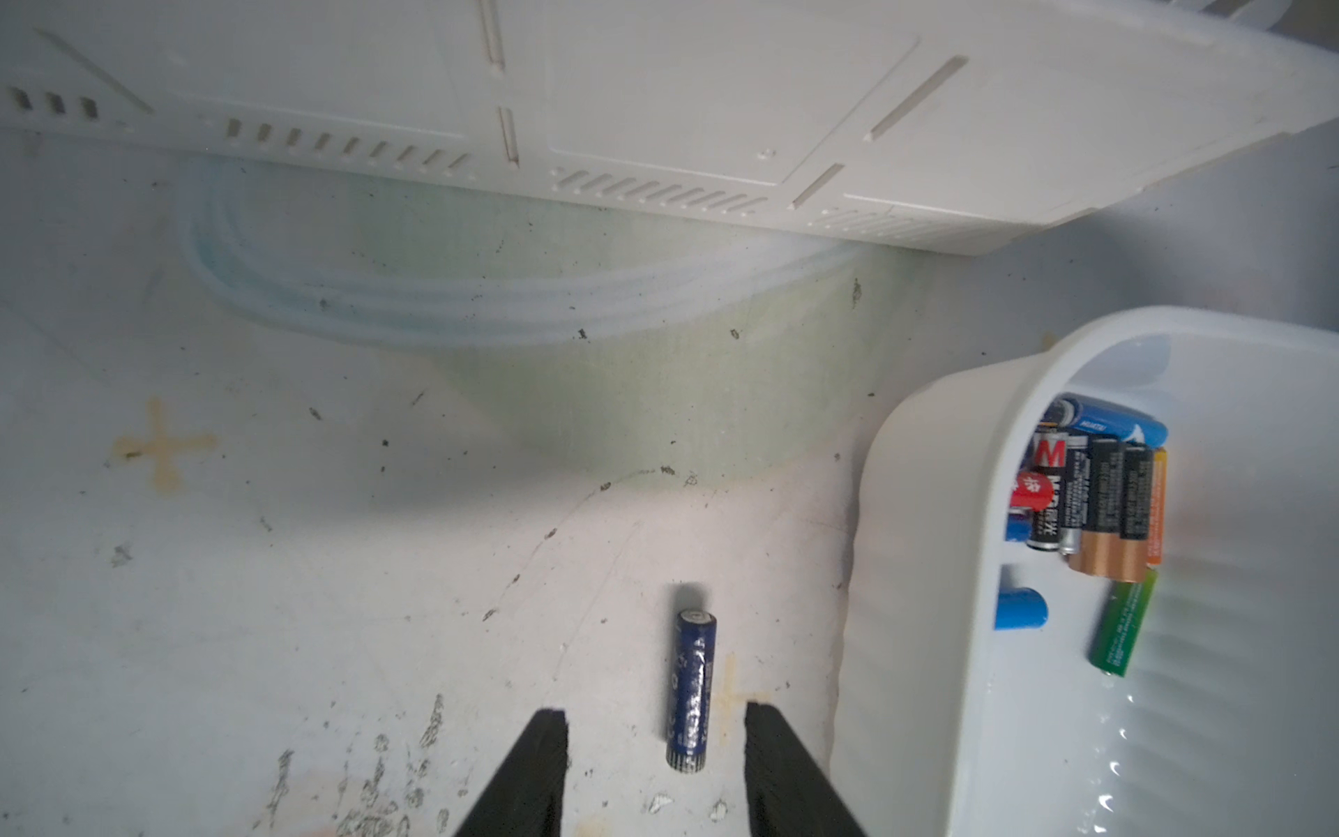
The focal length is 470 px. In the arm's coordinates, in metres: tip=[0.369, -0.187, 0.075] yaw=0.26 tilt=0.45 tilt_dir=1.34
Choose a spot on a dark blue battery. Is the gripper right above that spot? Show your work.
Dark blue battery: pixel (694, 626)
Spot straight below the gripper: (615, 592)
Error right in the picture ≈ 0.025 m
Error up in the picture ≈ -0.009 m
Picture right, in the arm's axes = (cos(yaw), sin(yaw)) = (cos(0.26), sin(0.26)) = (0.966, 0.257)
Picture up, in the arm's axes = (-sin(yaw), cos(yaw)) = (-0.257, 0.966)
Move = error right × picture right + error up × picture up = 0.025 × (0.966, 0.257) + (-0.009) × (-0.257, 0.966) = (0.026, -0.002) m
New position = tip + move = (0.369, -0.187) + (0.026, -0.002) = (0.395, -0.189) m
Distance to move = √(0.026² + (-0.002)²) = 0.026 m
Lined up (within 0.02 m)? 0.026 ≥ 0.02, so no
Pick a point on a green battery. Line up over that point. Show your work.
Green battery: pixel (1123, 617)
Spot straight below the gripper: (615, 592)
Error right in the picture ≈ 0.201 m
Error up in the picture ≈ -0.021 m
Picture right, in the arm's axes = (cos(yaw), sin(yaw)) = (cos(0.26), sin(0.26)) = (0.966, 0.257)
Picture up, in the arm's axes = (-sin(yaw), cos(yaw)) = (-0.257, 0.966)
Move = error right × picture right + error up × picture up = 0.201 × (0.966, 0.257) + (-0.021) × (-0.257, 0.966) = (0.200, 0.031) m
New position = tip + move = (0.369, -0.187) + (0.200, 0.031) = (0.569, -0.156) m
Distance to move = √(0.200² + 0.031²) = 0.202 m
Lined up already (within 0.02 m)? 0.202 ≥ 0.02, so no
